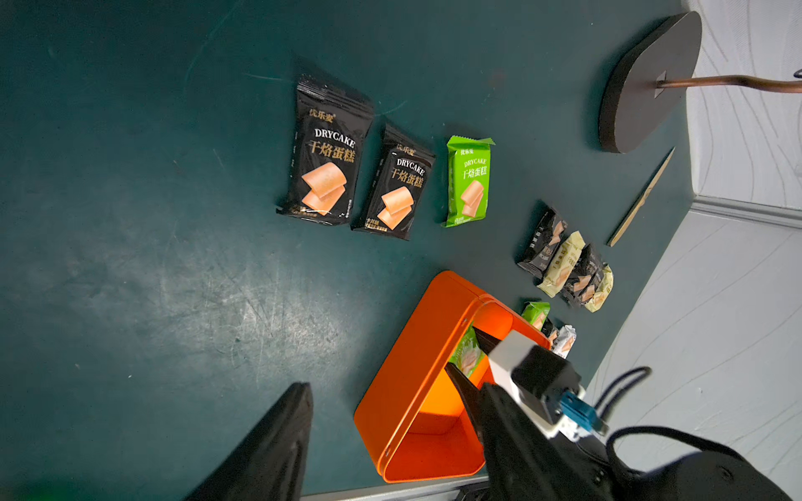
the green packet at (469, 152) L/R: right
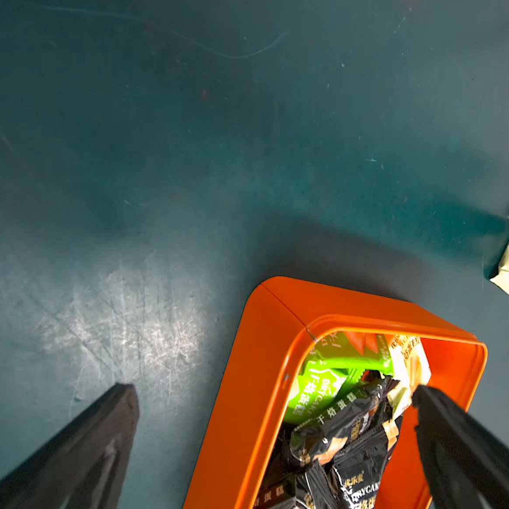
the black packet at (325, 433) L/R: right
